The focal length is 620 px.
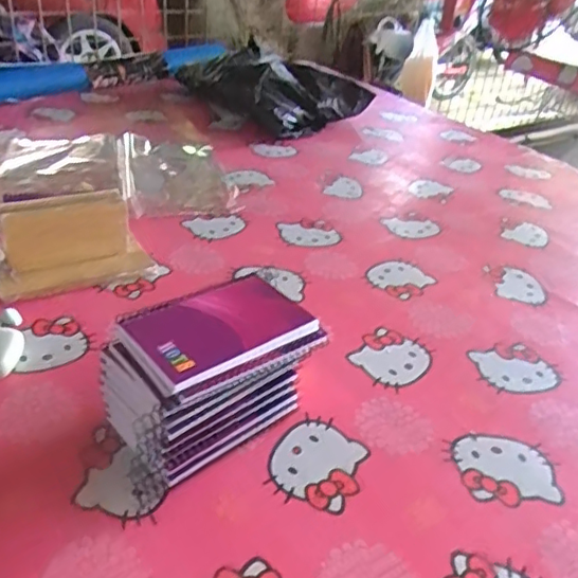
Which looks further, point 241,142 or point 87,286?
point 241,142

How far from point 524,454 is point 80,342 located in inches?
16.11

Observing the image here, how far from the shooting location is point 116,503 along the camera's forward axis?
1.431ft

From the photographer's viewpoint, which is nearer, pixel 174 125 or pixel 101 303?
pixel 101 303

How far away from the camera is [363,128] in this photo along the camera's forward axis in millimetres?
1177

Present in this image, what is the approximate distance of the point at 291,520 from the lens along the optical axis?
443mm

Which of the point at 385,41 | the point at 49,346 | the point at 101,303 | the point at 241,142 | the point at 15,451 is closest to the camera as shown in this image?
the point at 15,451

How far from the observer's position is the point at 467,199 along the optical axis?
963mm

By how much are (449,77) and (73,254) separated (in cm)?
173.7

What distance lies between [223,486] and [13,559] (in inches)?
5.78

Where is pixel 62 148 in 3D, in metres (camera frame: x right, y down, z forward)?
(-0.345, -0.214, 0.940)

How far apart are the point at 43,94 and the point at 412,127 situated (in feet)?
2.34

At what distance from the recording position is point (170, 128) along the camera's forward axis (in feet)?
3.68

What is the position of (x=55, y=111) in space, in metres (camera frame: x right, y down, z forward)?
(-0.440, -0.334, 1.161)

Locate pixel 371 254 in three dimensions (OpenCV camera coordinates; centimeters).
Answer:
(10.4, -4.4, 78.2)

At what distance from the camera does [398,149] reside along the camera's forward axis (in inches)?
44.48

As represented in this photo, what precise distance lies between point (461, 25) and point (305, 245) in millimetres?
1438

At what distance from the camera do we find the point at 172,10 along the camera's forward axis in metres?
1.39

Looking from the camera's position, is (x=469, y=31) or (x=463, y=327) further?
(x=469, y=31)

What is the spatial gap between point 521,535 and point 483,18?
1751mm

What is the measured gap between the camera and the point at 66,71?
47.24 inches

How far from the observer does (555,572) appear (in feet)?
1.40

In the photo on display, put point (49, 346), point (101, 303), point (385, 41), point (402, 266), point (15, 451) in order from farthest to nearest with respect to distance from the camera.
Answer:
point (385, 41) → point (402, 266) → point (101, 303) → point (49, 346) → point (15, 451)
